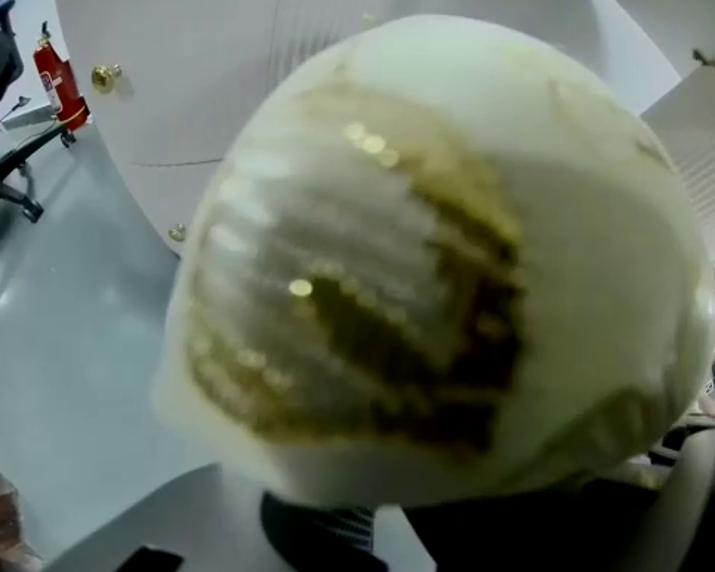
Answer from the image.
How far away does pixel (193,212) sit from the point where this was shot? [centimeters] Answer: 23.7 centimeters
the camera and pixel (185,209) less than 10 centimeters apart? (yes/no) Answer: No
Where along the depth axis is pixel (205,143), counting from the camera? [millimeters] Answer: 170 millimeters
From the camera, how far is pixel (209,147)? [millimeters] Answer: 175 millimeters
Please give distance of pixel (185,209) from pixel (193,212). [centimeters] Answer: 0.9 centimeters
